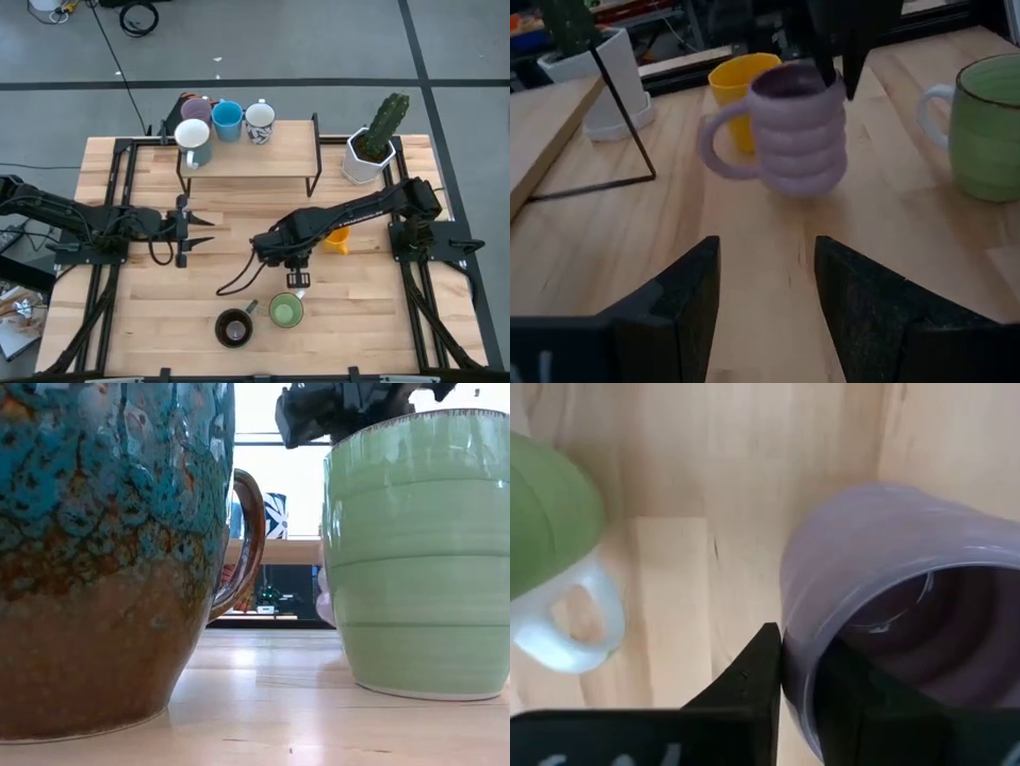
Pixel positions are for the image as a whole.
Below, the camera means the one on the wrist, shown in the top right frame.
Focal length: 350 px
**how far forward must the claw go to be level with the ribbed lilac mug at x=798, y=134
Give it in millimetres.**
187 mm

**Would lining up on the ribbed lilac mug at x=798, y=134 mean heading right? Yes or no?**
yes

